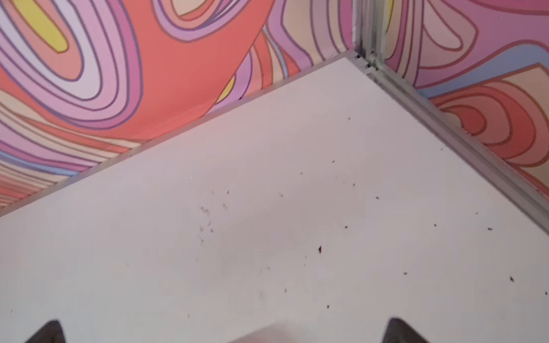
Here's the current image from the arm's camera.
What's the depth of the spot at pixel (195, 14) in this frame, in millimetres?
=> Close to 452 millimetres.
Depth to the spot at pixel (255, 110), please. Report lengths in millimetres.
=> 528 millimetres or so.
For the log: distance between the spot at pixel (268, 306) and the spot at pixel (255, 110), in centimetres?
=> 27.9 centimetres or so.
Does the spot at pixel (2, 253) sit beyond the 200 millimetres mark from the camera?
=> yes
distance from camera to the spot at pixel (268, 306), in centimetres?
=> Its depth is about 35.9 centimetres.
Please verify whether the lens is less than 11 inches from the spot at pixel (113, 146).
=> no
